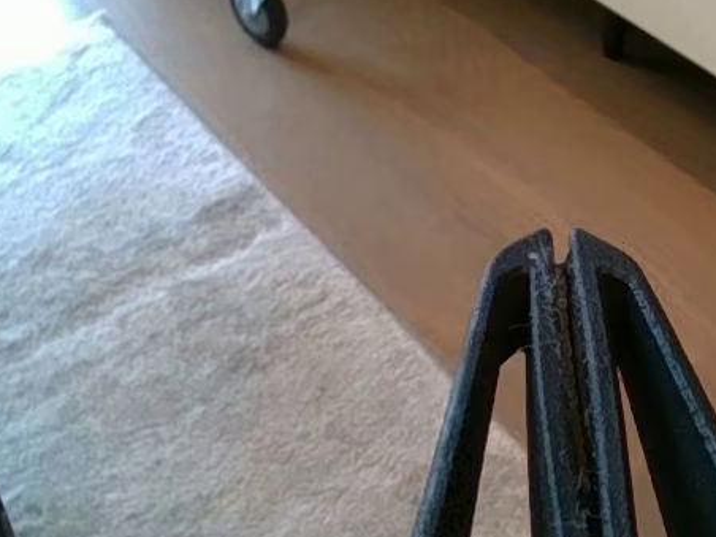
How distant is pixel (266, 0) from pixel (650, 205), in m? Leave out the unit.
0.589
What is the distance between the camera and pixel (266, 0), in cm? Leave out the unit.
143.8
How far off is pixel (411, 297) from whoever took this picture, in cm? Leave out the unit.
113.0
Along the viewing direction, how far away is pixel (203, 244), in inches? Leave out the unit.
46.8
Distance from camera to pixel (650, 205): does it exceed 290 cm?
No
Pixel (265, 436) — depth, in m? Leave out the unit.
0.993
